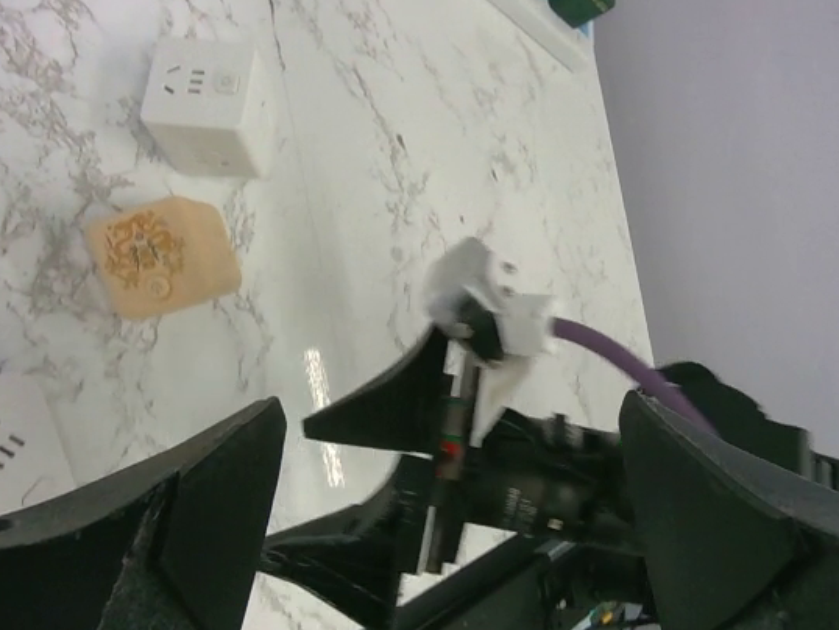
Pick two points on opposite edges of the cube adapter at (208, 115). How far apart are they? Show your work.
True size ≈ 8.5 cm
Edges: (203, 177), (216, 40)
Size in pixels = √((216 - 203)² + (177 - 40)²) = 138 px
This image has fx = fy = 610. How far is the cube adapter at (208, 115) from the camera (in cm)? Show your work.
Depth = focal length × true size / size in pixels = 610 × 8.5 / 138 = 37.6 cm
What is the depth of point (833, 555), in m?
0.065
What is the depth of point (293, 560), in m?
0.274
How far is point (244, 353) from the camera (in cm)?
41.7
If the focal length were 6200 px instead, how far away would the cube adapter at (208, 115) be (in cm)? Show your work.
Depth = focal length × true size / size in pixels = 6200 × 8.5 / 138 = 381.9 cm
